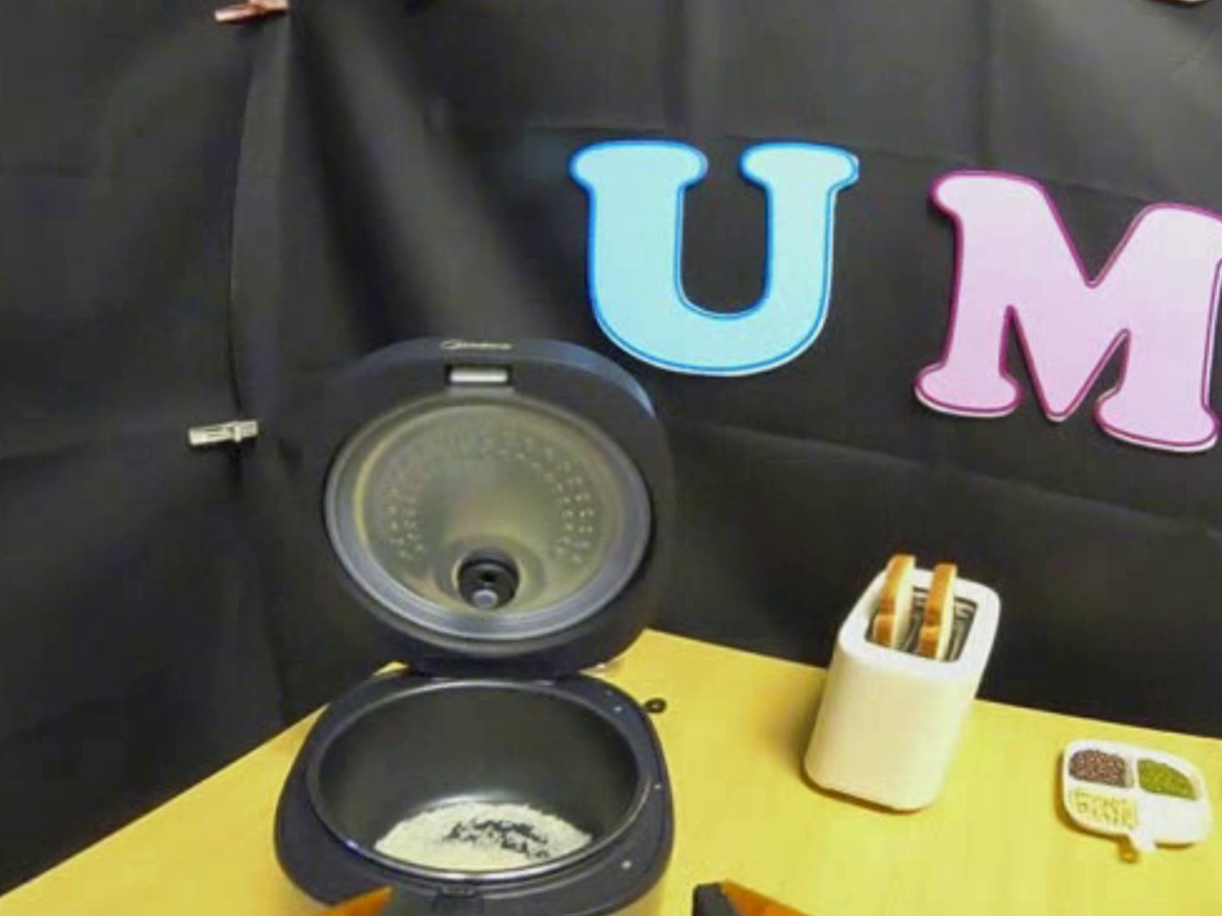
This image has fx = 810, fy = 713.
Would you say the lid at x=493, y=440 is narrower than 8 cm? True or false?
false
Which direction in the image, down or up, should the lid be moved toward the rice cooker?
down
